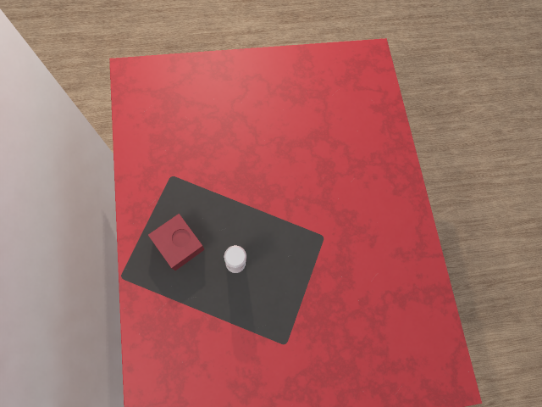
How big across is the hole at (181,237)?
Around 47 mm
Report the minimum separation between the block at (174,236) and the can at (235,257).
Around 66 mm
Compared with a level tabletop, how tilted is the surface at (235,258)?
Around 0 degrees
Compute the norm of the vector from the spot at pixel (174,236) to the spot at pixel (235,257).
Around 187 mm
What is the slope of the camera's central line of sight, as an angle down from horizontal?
Around 73 degrees
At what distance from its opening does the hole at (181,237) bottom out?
Around 6 mm
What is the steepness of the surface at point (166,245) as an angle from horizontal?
Around 0 degrees
